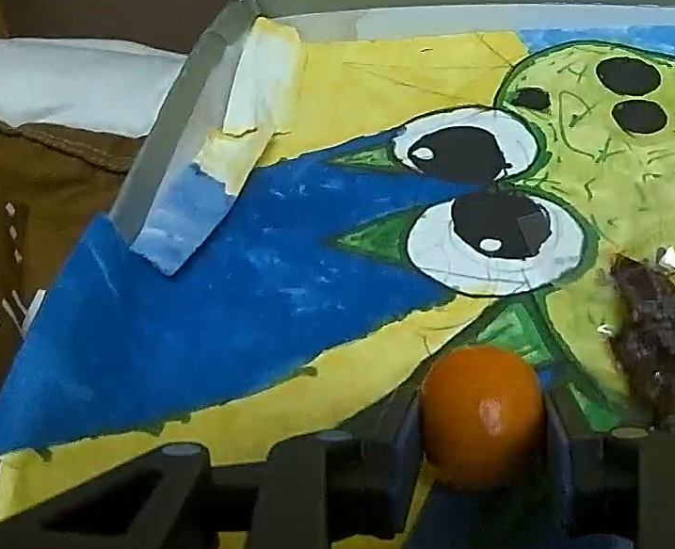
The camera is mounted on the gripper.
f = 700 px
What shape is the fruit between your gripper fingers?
Round
how far is it the small orange at x=481, y=413 to point x=266, y=253
[cm]
About 11.1 centimetres
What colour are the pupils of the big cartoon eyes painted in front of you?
Black
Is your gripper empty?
No
